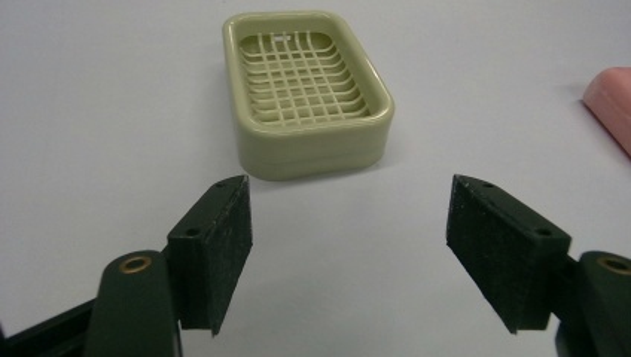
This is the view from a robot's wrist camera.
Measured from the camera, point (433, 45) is 11 inches away.
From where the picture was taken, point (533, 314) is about 3 inches away.
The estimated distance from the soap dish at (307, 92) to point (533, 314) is 6 inches.
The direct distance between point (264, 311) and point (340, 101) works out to 5 inches.
